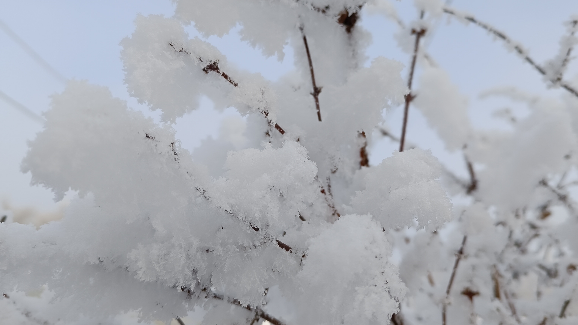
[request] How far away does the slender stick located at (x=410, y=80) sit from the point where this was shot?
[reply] It's 21 cm away.
